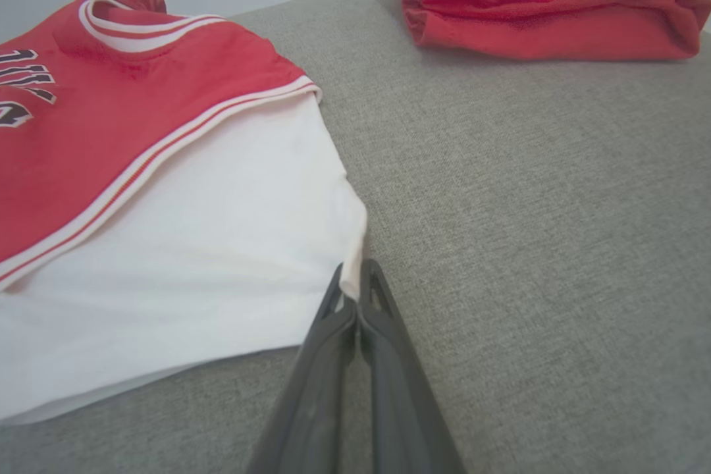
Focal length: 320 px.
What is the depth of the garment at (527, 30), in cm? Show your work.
Real size ≈ 13.9 cm
Edge pixels: (409, 30), (700, 30)
Size in the image = 700 − 409 = 291 px
Depth = focal length × real size ÷ size in the image = 320 × 13.9 ÷ 291 = 15.3 cm
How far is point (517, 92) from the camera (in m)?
0.142
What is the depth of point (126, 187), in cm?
13.0
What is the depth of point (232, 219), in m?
0.122
